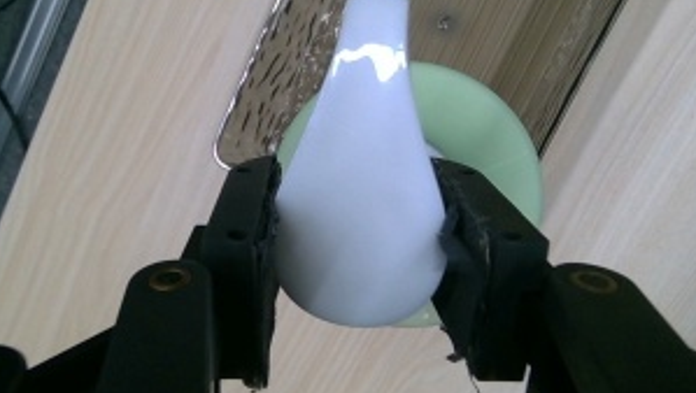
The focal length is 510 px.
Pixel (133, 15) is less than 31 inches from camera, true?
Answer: Yes.
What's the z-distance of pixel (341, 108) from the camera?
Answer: 3.6 inches or so.
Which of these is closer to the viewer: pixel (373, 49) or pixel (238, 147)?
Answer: It's pixel (373, 49).
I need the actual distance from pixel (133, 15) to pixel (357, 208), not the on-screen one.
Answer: About 13.4 inches.
